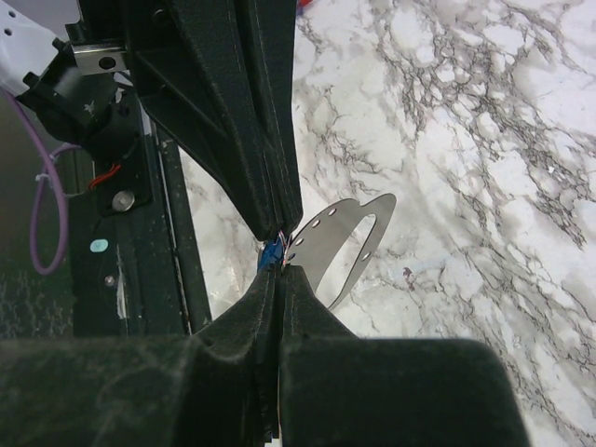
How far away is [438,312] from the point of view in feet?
1.158

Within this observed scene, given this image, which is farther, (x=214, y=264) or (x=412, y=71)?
(x=412, y=71)

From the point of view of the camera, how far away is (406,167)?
42.0 centimetres

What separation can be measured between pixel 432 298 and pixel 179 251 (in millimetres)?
284

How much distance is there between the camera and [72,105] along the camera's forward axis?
0.367 m

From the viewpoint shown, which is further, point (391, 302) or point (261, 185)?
point (391, 302)

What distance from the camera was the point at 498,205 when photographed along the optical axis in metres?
0.386

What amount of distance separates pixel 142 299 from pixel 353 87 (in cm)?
36.9

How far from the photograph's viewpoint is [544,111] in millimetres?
421

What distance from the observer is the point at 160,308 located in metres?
0.399

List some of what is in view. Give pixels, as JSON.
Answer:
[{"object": "flat silvery metal keys", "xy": [340, 237]}]

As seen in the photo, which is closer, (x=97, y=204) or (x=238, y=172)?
(x=238, y=172)

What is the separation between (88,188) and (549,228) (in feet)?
1.799

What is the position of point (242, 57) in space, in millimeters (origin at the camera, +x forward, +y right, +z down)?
(107, -17, -50)

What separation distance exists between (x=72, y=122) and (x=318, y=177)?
27.1 cm

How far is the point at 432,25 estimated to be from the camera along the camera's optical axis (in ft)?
1.641

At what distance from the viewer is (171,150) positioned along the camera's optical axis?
49.0cm

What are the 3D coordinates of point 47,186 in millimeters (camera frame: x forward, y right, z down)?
(487, -341, -53)
